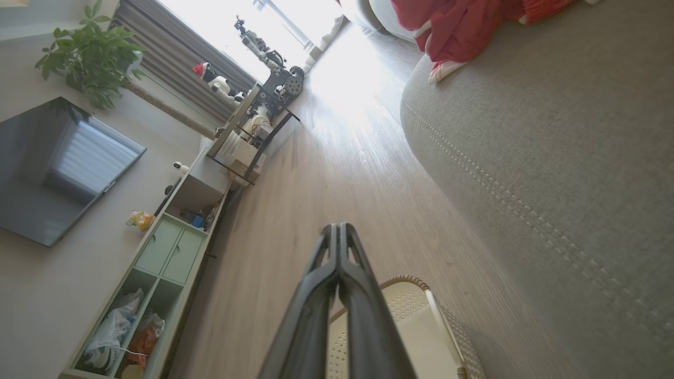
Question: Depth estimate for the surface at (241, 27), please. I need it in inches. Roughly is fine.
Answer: It's 113 inches away.

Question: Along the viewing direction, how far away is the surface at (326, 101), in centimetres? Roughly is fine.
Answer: Maybe 204 centimetres.

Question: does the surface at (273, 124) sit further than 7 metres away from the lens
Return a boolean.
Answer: False

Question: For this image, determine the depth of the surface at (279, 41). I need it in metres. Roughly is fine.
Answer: It's about 3.44 metres away.

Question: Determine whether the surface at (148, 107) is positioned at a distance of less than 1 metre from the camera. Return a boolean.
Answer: False

